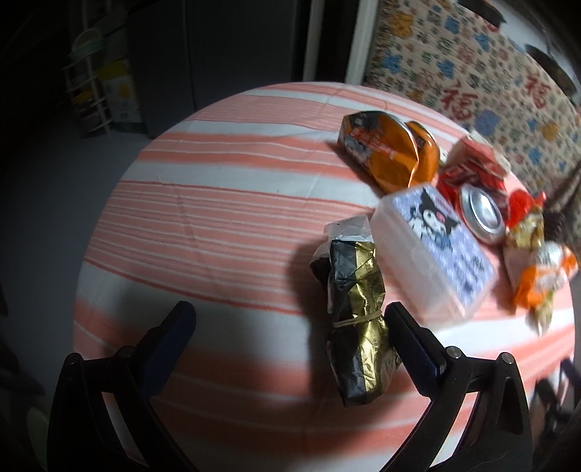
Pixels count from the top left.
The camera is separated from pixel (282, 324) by 119 millimetres.
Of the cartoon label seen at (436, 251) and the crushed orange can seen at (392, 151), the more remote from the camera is the crushed orange can.
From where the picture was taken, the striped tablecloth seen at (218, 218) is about 155 millimetres away.
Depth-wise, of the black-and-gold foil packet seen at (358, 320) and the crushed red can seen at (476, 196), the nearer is the black-and-gold foil packet.
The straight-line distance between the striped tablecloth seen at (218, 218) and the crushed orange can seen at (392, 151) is 142 millimetres.
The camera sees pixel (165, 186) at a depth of 170 millimetres.
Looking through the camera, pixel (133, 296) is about 119 millimetres away.
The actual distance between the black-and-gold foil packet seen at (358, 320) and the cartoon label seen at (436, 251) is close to 64 millimetres.
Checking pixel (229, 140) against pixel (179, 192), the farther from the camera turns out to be pixel (229, 140).
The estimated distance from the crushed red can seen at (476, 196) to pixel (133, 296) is 290 millimetres.
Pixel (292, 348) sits 112 millimetres from the camera.
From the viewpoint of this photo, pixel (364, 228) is 107 millimetres away.
